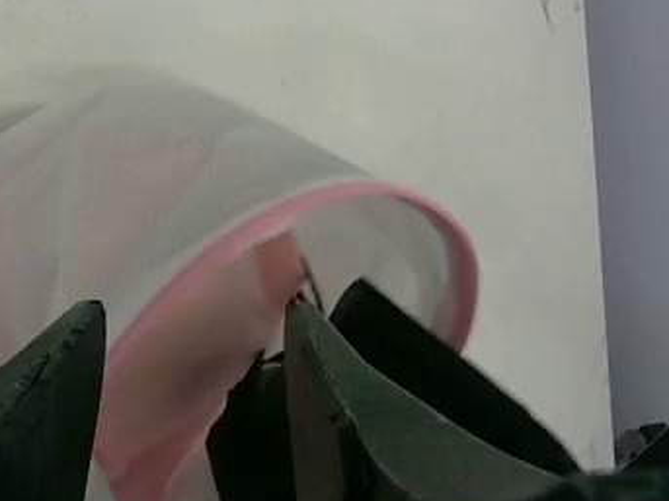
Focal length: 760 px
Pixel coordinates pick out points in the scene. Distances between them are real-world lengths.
Going straight from pixel [102, 332] to pixel [537, 349] covers 0.563 metres.
By my estimate, pixel [590, 0] is 0.806 metres from the camera.
In camera coordinates, pixel [537, 8] has a depth of 0.675 metres.
Comparing how far pixel [471, 90] and pixel [102, 332] are from the camera, the farther is pixel [471, 90].
The camera sees pixel [537, 349] at a depth of 0.655 metres.
Going straight from pixel [590, 0] to pixel [469, 55] covers 0.308 metres.
